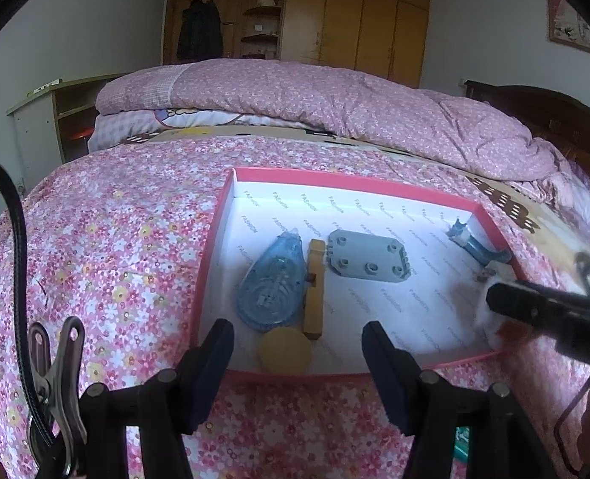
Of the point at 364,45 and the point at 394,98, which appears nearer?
the point at 394,98

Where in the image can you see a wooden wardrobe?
[371, 19]

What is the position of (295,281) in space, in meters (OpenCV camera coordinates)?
(0.000, 0.027, 0.167)

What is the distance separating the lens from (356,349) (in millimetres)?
151

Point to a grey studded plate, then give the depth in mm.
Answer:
(368, 256), 200 mm

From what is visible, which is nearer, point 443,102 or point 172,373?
point 172,373

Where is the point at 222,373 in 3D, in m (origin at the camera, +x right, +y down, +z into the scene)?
(-0.029, 0.053, 0.091)

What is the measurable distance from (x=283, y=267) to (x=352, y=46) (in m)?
2.955

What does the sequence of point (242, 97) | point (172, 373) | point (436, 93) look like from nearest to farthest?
1. point (172, 373)
2. point (242, 97)
3. point (436, 93)

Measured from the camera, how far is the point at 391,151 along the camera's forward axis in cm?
62.0

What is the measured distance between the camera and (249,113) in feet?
2.069

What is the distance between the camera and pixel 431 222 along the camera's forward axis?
258mm

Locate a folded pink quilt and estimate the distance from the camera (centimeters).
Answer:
(327, 100), 62.4 centimeters

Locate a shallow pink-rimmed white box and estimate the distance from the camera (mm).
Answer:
(216, 218), 178 mm

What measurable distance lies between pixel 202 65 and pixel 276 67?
0.732 ft

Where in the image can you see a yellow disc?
(284,349)

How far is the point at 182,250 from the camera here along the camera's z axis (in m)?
0.192

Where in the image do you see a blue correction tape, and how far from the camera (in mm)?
[270,284], 161 mm

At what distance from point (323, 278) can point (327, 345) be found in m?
0.047

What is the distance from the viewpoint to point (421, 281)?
196mm

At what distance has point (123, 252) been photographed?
0.180 metres

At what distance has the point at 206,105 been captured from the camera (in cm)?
60.0

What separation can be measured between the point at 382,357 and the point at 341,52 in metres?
2.973
